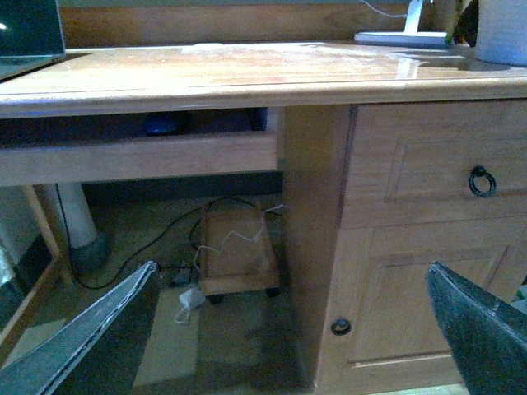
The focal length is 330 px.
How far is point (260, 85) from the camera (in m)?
0.384
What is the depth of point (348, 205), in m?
0.490
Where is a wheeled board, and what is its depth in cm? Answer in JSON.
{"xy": [240, 256], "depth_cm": 109.3}
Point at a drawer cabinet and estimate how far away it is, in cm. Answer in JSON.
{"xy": [428, 164], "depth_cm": 46.1}
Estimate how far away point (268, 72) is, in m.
0.454
